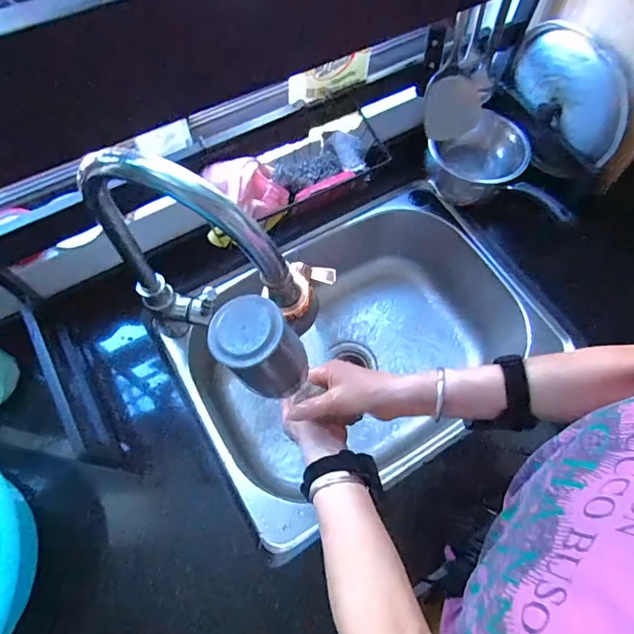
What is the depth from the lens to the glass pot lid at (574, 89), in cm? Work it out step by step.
Edge pixels: (526, 35), (626, 132)
Real span across the view ≈ 20.9 cm
Span in pixels = √((626 - 526)² + (132 - 35)²) = 139 px
Focal length ≈ 440 px
Distance = focal length × real span / span in pixels = 440 × 20.9 / 139 = 66.2 cm
